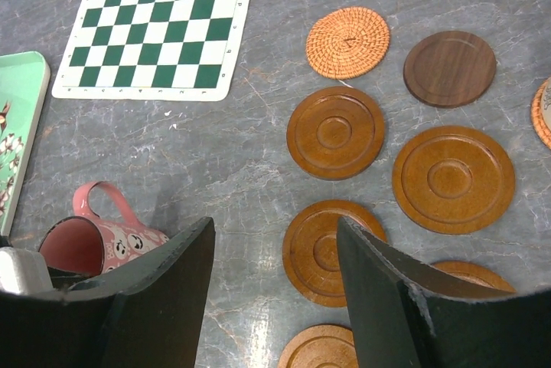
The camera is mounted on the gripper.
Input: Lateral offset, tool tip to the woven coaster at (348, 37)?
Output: right 3.4 in
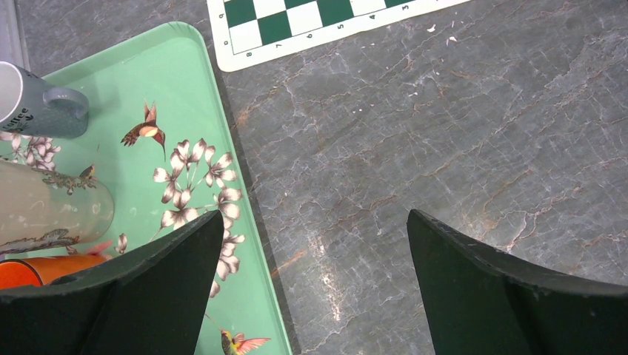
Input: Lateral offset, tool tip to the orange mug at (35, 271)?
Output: left 9.8 in
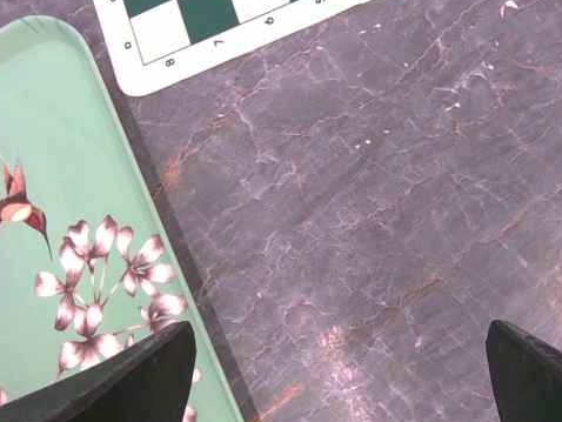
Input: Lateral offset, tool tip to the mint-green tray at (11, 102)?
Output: left 9.4 in
